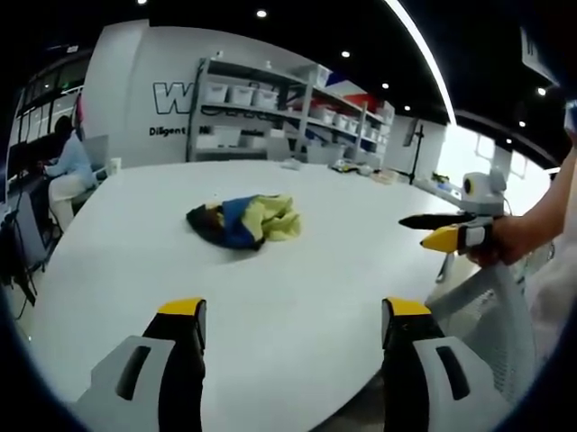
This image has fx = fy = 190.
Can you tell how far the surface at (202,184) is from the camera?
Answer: 63.7 cm
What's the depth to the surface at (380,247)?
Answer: 43.0 cm
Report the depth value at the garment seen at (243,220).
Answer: 32.9 cm
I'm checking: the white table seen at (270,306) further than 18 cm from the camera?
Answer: yes
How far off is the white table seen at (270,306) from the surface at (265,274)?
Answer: 6.6 cm
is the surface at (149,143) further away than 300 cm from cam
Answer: no
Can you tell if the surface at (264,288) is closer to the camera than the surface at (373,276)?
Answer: yes
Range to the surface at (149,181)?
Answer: 59.9 cm
